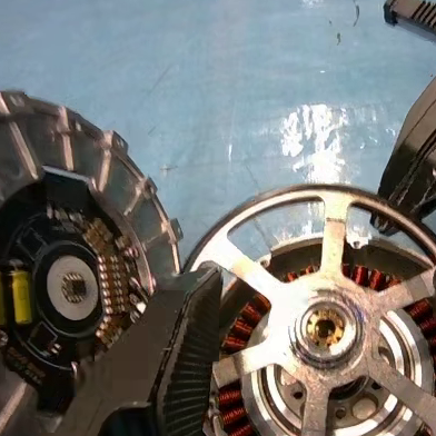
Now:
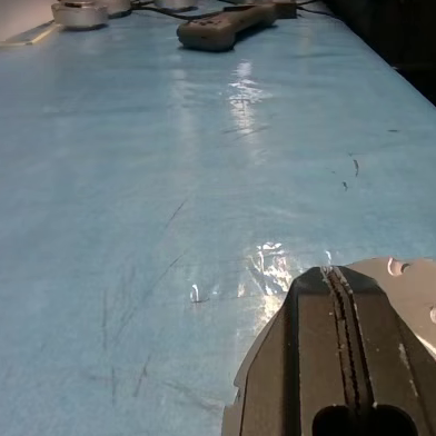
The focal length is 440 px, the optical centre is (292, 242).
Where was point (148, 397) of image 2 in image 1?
hidden
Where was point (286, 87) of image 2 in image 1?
out of view
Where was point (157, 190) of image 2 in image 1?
[148, 54]
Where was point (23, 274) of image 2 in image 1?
hidden
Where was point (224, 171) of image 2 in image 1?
[216, 28]
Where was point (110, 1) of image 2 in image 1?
out of view
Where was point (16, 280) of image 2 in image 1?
hidden
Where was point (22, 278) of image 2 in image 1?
hidden
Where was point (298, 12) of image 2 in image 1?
out of view
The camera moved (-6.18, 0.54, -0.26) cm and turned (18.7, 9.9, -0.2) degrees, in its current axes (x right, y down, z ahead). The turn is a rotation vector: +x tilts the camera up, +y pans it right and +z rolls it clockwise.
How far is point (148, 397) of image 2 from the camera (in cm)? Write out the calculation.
Match in image 1: hidden, so can't triangulate
Depth ~ 18.7 cm
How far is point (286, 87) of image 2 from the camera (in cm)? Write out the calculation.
Match in image 1: out of view, so can't triangulate
Depth ~ 51.1 cm
